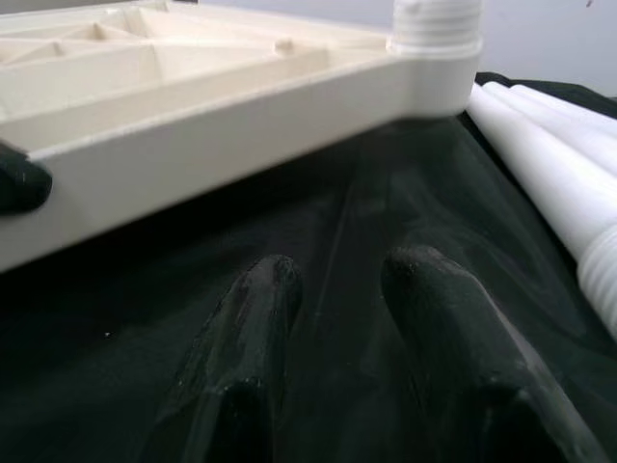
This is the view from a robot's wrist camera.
deeper object, the point at <30, 226> vs the point at <422, 384> - The point at <30, 226>.
distance from camera to the point at <459, 281> - 7.3 centimeters.
the point at <587, 344> depth - 12.8 centimeters.
